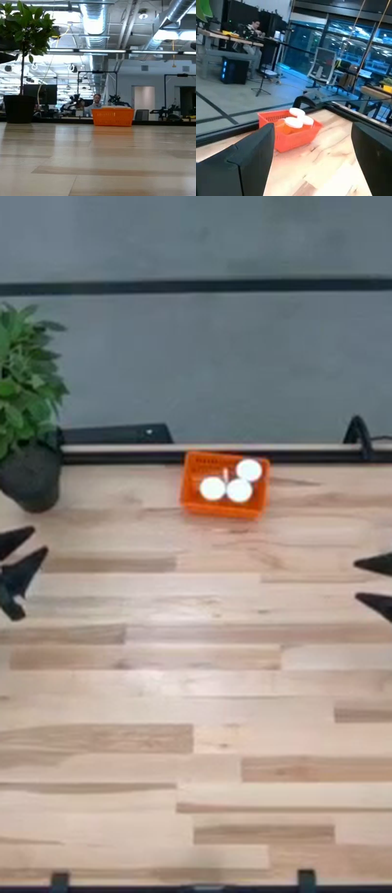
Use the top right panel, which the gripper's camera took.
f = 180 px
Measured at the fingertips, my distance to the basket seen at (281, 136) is 29.2 cm.
